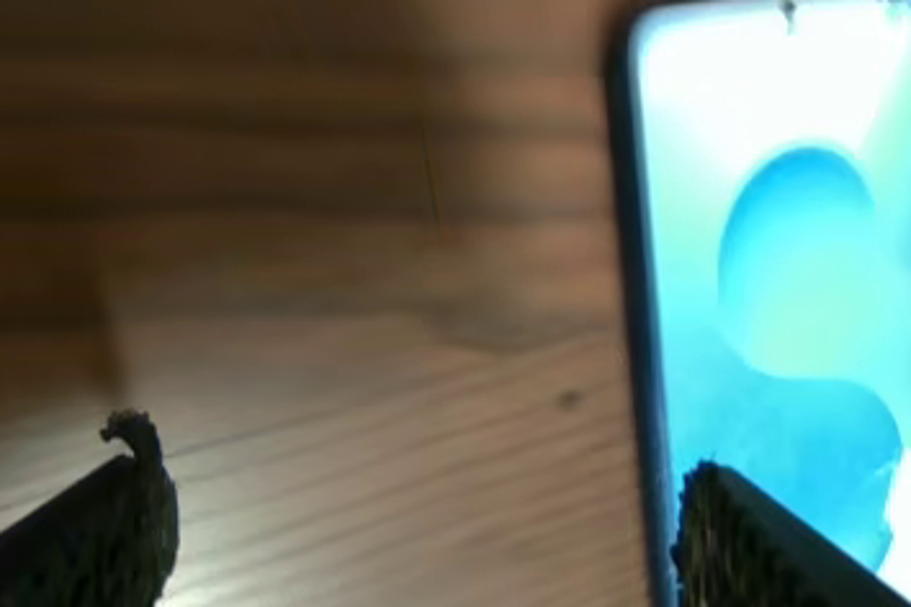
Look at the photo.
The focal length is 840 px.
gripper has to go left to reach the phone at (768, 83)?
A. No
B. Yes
A

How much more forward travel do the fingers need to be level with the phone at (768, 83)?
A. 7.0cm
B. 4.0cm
A

